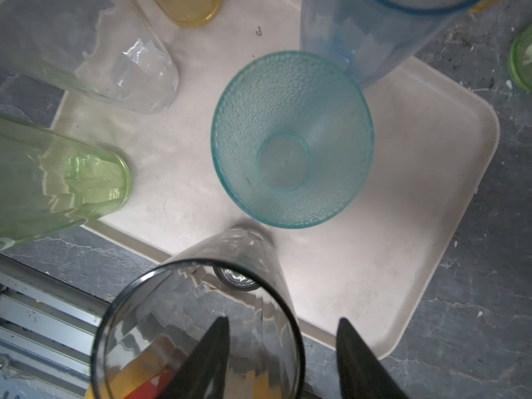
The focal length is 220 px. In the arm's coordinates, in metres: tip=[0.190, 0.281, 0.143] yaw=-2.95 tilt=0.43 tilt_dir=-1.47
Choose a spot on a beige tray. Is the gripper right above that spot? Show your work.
Beige tray: pixel (359, 263)
Going straight down, the gripper lands at: (286, 327)
Error right in the picture: about 0.082 m
Error up in the picture: about -0.015 m (measured parallel to the ground, though from here the point appears above the landing spot)
Picture right, in the arm's axes = (cos(yaw), sin(yaw)) = (cos(-2.95), sin(-2.95)) = (-0.982, -0.190)
Picture up, in the arm's axes = (-sin(yaw), cos(yaw)) = (0.190, -0.982)
Move = error right * picture right + error up * picture up = 0.082 * (-0.982, -0.190) + (-0.015) * (0.190, -0.982) = (-0.083, -0.001) m
Target = tip + move = (0.190, 0.281) + (-0.083, -0.001) = (0.107, 0.280) m
Distance to move = sqrt((-0.083)^2 + (-0.001)^2) = 0.083 m
Lined up (within 0.02 m)? 0.083 >= 0.02, so no
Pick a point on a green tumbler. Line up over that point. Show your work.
Green tumbler: pixel (51, 182)
Going straight down, the gripper lands at: (286, 327)
Error right in the picture: about -0.141 m
Error up in the picture: about 0.059 m
Picture right, in the arm's axes = (cos(yaw), sin(yaw)) = (cos(-2.95), sin(-2.95)) = (-0.982, -0.190)
Picture up, in the arm's axes = (-sin(yaw), cos(yaw)) = (0.190, -0.982)
Move = error right * picture right + error up * picture up = -0.141 * (-0.982, -0.190) + 0.059 * (0.190, -0.982) = (0.150, -0.031) m
Target = tip + move = (0.190, 0.281) + (0.150, -0.031) = (0.340, 0.250) m
Distance to move = sqrt(0.150^2 + (-0.031)^2) = 0.153 m
Lined up to begin with (within 0.02 m)? 0.153 >= 0.02, so no
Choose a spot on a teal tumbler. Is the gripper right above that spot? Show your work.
Teal tumbler: pixel (293, 140)
Going straight down, the gripper lands at: (286, 327)
Error right in the picture: about 0.010 m
Error up in the picture: about 0.101 m
Picture right, in the arm's axes = (cos(yaw), sin(yaw)) = (cos(-2.95), sin(-2.95)) = (-0.982, -0.190)
Picture up, in the arm's axes = (-sin(yaw), cos(yaw)) = (0.190, -0.982)
Move = error right * picture right + error up * picture up = 0.010 * (-0.982, -0.190) + 0.101 * (0.190, -0.982) = (0.009, -0.101) m
Target = tip + move = (0.190, 0.281) + (0.009, -0.101) = (0.199, 0.180) m
Distance to move = sqrt(0.009^2 + (-0.101)^2) = 0.101 m
Lined up (within 0.02 m)? 0.101 >= 0.02, so no
